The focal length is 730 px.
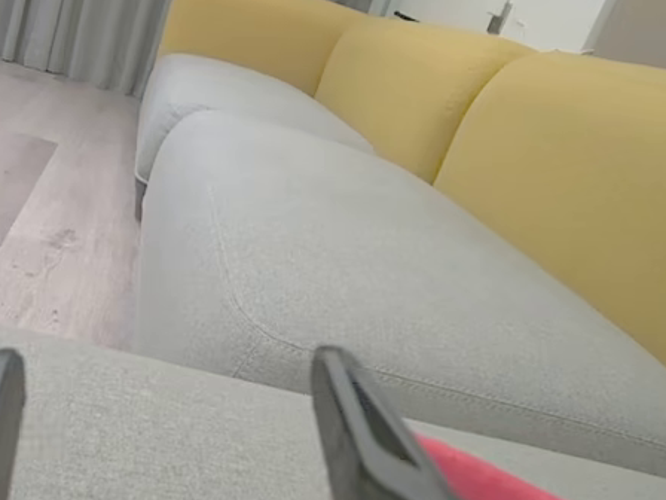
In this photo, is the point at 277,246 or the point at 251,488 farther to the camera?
the point at 277,246

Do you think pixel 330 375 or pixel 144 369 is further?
pixel 144 369

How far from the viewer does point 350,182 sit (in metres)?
1.156

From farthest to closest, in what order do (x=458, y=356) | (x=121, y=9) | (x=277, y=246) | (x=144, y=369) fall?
(x=121, y=9) → (x=277, y=246) → (x=458, y=356) → (x=144, y=369)

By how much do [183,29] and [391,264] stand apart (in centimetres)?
219.5

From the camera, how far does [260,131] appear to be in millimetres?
1408

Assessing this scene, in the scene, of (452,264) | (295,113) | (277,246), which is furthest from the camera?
(295,113)

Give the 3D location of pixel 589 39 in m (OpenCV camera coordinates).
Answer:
(0.592, -0.498, 1.955)

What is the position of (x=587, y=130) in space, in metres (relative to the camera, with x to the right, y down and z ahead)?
(0.396, -0.189, 1.307)

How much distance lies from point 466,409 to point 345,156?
2.838ft

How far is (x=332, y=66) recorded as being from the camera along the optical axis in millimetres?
2743

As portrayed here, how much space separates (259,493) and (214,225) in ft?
1.847

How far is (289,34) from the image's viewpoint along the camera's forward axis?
277.6cm

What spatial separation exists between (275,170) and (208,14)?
6.037ft

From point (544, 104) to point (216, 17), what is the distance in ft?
5.304

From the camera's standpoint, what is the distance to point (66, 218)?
162.5cm

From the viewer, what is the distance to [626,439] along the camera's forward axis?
69.1 centimetres

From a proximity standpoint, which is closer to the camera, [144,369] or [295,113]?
[144,369]

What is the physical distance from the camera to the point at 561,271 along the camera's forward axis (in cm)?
122.0

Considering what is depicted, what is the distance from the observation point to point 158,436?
12.44 inches

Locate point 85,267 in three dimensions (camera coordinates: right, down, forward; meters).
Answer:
(-0.494, 0.030, 1.405)

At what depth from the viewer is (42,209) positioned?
1627 millimetres

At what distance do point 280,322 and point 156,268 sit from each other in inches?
15.70
